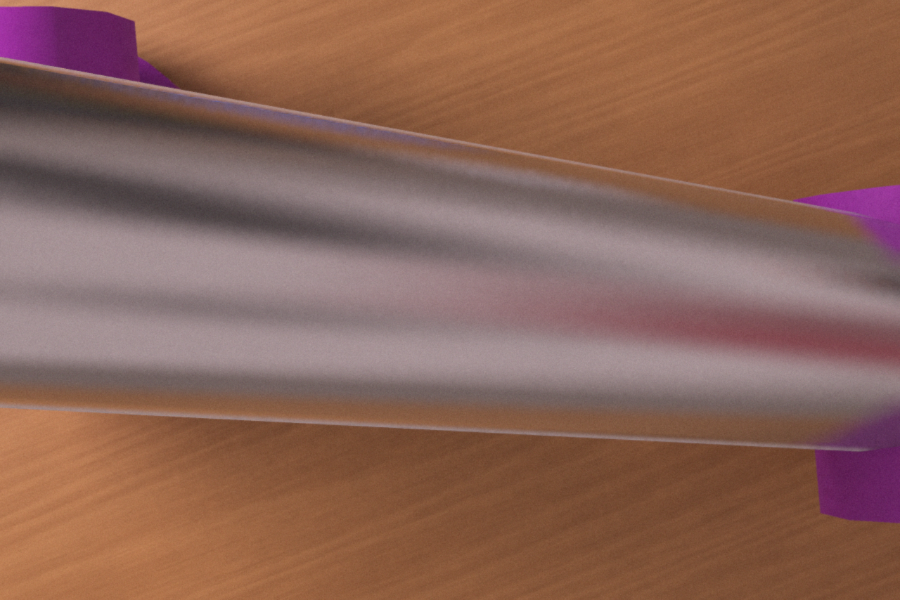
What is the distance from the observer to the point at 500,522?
0.617 meters

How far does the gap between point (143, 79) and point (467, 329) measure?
25.6cm

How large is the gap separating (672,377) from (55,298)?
162mm

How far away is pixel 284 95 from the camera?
61.7 cm

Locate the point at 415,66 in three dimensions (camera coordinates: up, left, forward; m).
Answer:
(0.085, 0.013, 0.617)

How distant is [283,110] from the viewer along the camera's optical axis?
0.367 meters

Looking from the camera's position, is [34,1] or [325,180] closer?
[325,180]

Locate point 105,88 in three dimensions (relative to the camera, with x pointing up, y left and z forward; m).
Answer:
(0.041, 0.067, 0.330)

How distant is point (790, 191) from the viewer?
0.617 meters

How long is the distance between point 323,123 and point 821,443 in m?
0.187

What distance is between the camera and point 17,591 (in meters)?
0.617

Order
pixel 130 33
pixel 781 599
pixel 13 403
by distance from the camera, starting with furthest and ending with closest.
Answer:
pixel 781 599
pixel 130 33
pixel 13 403

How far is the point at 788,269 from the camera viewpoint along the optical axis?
16.88 inches

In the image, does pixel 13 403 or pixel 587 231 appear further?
pixel 587 231

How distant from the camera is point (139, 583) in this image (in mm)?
617

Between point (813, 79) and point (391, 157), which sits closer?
point (391, 157)

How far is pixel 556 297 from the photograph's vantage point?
37.9cm

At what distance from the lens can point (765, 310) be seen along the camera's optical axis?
1.380ft

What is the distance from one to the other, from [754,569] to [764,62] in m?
0.185

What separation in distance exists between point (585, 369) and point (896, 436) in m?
0.131

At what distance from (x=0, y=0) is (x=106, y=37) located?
0.132 m

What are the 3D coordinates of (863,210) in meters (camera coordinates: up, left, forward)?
(0.026, -0.120, 0.490)

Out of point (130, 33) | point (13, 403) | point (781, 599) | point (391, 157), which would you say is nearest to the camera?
point (13, 403)
